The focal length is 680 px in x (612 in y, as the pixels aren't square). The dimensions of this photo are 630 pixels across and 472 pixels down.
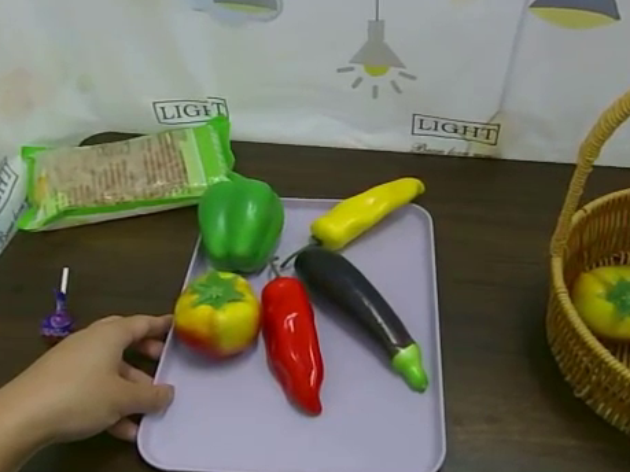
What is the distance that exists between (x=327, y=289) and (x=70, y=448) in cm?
23.0

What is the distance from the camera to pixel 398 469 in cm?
46.4

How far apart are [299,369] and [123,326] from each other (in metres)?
0.133

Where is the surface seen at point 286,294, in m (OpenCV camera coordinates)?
(-0.023, 0.052, 0.552)

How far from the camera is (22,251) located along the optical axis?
2.189 ft

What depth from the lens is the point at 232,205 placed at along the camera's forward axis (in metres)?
0.588

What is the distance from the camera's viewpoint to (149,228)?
26.60 inches

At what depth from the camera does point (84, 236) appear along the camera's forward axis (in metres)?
0.673

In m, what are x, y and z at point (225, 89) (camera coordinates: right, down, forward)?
(-0.099, -0.179, 0.742)

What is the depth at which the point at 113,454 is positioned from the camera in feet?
1.600

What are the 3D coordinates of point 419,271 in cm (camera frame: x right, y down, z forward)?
(9.1, 3.4, 58.9)

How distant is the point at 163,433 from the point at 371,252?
0.790ft

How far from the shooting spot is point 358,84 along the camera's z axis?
688mm

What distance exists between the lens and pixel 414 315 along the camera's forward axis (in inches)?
21.49

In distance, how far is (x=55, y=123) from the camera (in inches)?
30.28

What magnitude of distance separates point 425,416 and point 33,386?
0.264 meters

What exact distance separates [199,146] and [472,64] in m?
0.298
